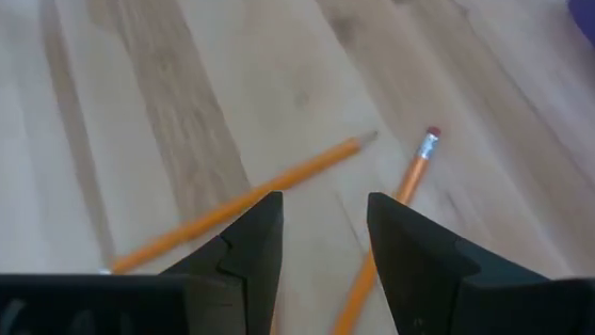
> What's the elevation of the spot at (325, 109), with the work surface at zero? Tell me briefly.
Its height is 0.0 cm.
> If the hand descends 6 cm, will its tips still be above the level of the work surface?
yes
